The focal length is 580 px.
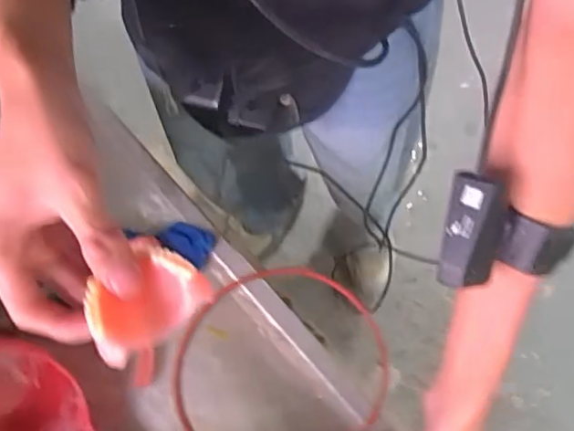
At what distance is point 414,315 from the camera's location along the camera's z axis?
1.321 meters

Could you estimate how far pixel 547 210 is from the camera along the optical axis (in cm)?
35.1

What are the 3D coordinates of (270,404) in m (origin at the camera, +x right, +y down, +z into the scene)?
(-0.017, 0.194, 0.592)

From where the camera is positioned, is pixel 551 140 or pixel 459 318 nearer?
pixel 551 140

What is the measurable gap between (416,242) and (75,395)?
1.005 metres

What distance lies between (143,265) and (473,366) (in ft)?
0.790

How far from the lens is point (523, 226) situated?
359 mm

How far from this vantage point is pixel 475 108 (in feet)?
4.707

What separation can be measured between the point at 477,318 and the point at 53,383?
423mm

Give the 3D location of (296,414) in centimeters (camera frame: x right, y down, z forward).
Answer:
(0.9, 20.3, 58.8)

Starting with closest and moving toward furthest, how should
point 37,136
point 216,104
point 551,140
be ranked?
point 37,136
point 551,140
point 216,104

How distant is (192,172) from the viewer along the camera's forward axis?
91.9 centimetres

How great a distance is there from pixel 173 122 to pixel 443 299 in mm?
782

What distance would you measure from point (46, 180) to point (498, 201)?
0.838 ft

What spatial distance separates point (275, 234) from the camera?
1.325 metres

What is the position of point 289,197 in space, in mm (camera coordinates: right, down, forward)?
(6, -39, 1270)

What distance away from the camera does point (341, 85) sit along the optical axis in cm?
58.7

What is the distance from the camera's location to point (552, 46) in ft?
1.056

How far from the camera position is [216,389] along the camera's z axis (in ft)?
1.947

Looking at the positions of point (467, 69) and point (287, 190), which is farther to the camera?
point (467, 69)

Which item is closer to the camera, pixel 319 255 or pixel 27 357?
pixel 27 357

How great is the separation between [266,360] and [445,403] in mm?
223

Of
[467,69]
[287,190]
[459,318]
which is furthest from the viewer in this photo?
[467,69]
